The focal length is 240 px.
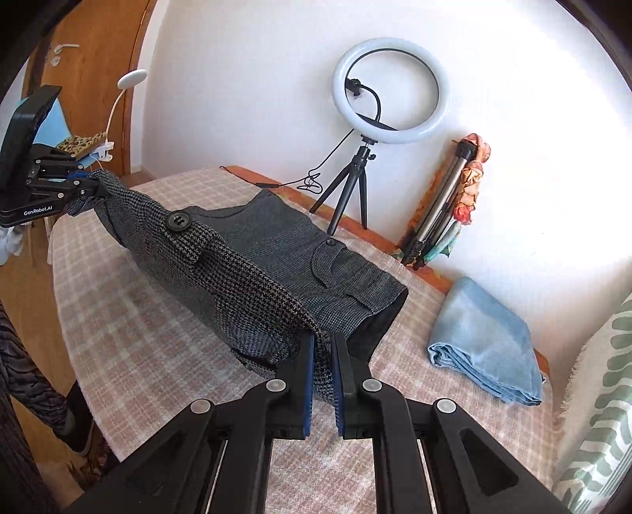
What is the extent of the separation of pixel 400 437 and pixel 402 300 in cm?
36.4

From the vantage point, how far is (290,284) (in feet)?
1.095

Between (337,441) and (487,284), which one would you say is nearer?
(337,441)

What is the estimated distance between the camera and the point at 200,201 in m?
0.498

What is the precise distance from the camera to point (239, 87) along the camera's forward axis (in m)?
0.628

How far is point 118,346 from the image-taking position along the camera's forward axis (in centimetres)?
20.7

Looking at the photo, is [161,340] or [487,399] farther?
[487,399]

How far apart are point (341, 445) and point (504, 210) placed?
51.7cm

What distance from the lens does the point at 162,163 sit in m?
1.132

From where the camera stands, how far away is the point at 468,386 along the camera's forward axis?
0.989ft

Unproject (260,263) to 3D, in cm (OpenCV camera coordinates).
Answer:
(-8.4, -1.4, 34.7)

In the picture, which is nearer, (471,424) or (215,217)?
(471,424)

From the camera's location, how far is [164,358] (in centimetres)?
22.3

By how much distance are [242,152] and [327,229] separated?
47.5 centimetres

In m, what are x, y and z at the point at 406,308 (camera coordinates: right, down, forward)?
(0.152, 0.062, 0.401)

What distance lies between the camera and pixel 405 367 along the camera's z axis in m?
0.307

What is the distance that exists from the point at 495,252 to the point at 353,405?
1.759 feet

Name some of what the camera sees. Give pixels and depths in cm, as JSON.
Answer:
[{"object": "black button", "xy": [178, 220], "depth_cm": 11.2}]
